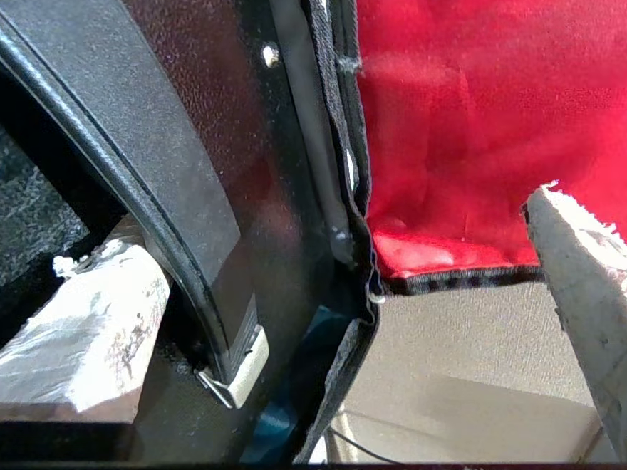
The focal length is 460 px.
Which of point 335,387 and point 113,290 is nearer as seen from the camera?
point 113,290

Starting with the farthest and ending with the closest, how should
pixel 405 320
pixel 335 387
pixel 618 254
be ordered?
pixel 405 320
pixel 335 387
pixel 618 254

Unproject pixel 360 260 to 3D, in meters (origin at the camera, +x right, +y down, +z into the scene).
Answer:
(0.024, 0.013, 0.240)

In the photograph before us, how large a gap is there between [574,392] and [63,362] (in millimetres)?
427

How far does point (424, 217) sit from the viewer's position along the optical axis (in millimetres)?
235

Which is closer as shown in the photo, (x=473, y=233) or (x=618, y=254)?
(x=618, y=254)

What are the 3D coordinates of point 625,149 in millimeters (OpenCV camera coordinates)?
(129, -35, 187)

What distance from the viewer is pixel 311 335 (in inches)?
9.17

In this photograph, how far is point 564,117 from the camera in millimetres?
182

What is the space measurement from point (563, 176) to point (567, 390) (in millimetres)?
266

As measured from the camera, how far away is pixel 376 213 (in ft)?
0.788

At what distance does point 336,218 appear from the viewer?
227mm

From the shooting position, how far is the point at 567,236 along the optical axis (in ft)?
0.326

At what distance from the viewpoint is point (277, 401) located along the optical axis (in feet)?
0.693

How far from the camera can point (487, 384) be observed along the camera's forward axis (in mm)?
429

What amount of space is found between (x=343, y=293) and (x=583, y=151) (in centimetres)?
13.2

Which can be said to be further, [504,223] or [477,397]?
[477,397]

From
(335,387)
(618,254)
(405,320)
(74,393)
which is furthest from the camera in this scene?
(405,320)

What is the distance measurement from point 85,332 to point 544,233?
0.098 metres

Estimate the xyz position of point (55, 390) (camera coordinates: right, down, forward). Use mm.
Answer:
(-38, 23, 68)

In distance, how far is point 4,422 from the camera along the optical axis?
63 mm

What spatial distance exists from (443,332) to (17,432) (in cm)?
38.6

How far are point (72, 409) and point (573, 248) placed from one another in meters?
0.098
